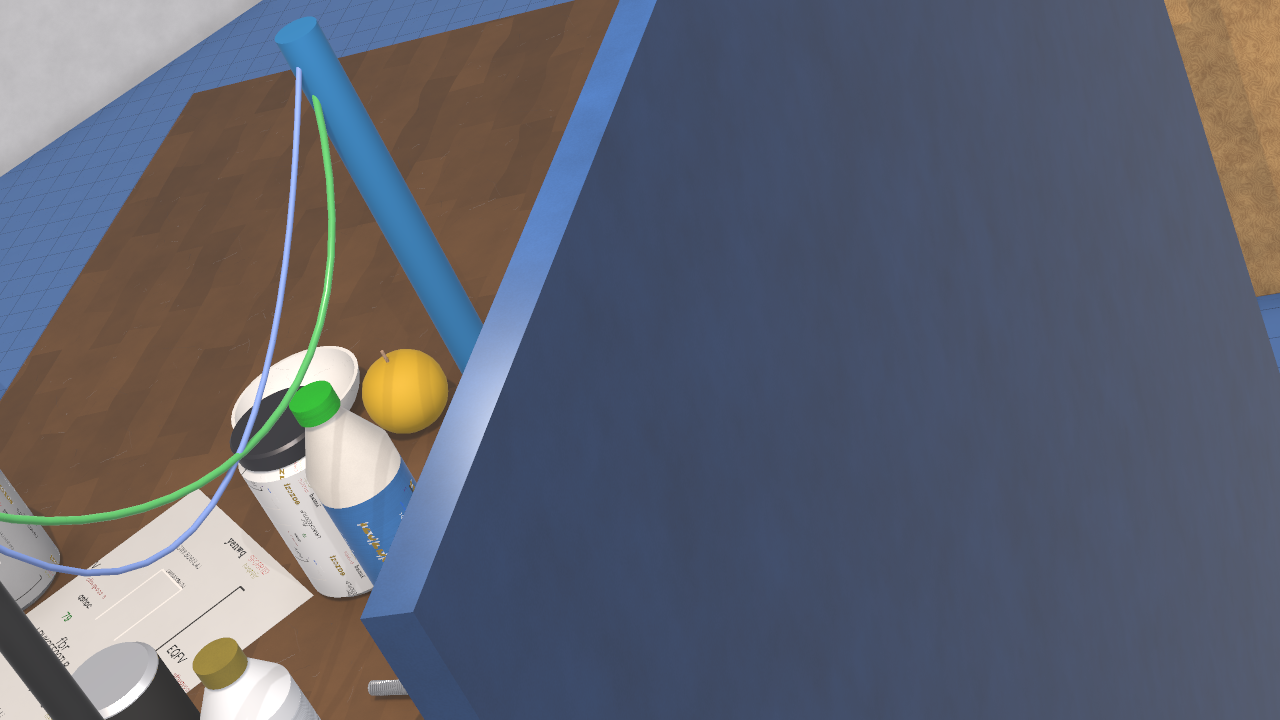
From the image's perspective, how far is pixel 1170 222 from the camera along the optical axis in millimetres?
1970

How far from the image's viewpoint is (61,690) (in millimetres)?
1152

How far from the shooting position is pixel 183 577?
68.30 inches

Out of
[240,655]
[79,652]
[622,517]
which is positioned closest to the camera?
[622,517]

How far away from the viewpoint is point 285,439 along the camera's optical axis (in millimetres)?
1565

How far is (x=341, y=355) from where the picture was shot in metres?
1.836

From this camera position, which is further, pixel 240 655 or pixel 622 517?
pixel 240 655

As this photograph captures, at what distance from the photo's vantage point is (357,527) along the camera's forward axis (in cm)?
154.3

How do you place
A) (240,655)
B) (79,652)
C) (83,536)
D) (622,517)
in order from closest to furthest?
(622,517) → (240,655) → (79,652) → (83,536)

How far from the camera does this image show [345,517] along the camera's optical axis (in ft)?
5.053

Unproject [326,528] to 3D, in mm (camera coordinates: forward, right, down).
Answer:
(1593, -208, 112)

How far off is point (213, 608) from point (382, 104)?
663 millimetres

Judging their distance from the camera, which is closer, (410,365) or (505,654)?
(505,654)

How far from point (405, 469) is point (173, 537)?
305 mm

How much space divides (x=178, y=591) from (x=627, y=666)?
2.884ft

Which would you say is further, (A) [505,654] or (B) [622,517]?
(B) [622,517]

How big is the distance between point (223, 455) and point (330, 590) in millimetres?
253

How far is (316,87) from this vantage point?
1.319m

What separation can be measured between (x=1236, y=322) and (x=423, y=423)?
821 millimetres

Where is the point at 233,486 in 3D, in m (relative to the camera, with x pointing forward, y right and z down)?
(1.803, -0.306, 0.095)

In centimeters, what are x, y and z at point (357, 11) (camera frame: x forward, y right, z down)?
(406.8, -47.9, -59.1)

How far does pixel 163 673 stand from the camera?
4.790 ft

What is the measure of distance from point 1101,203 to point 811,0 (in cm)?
58.5
